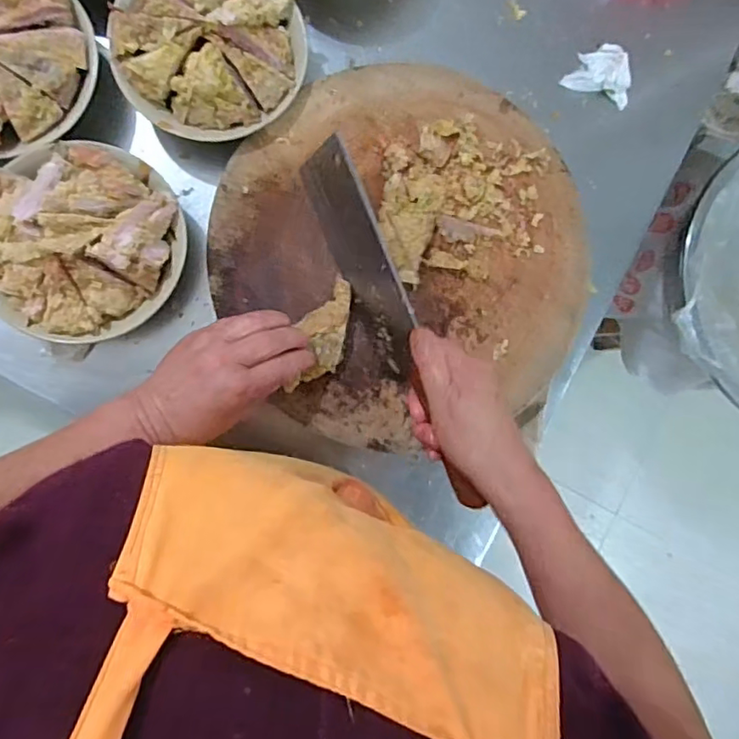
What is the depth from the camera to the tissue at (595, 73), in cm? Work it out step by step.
Opposite edges: (559, 80), (626, 106)
True span across the view ≈ 7.3 cm
Span in pixels = sqrt((626 - 559)^2 + (106 - 80)^2) = 72 px
Focal length ≈ 560 px
Depth = focal length * true span / span in pixels = 560 * 7.3 / 72 = 56.8 cm
